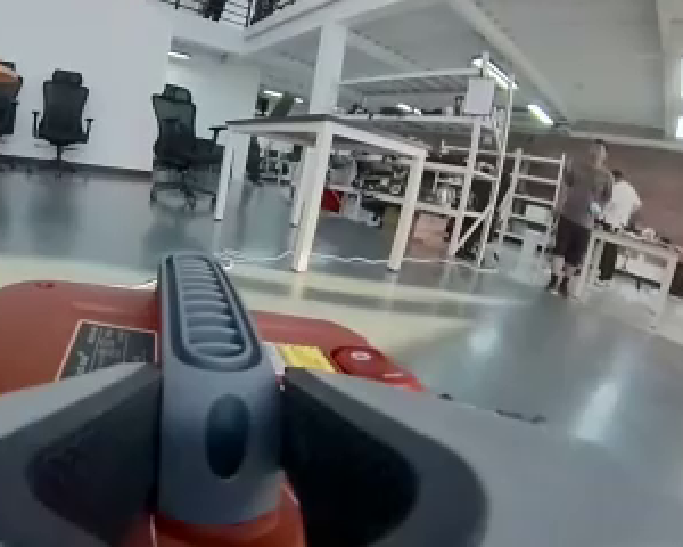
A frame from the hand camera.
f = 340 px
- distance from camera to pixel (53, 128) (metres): 2.388
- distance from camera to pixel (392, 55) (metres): 4.624
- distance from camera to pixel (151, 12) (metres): 2.796
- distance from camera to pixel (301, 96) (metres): 6.438
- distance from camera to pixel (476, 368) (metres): 1.118
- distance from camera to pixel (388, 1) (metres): 2.858
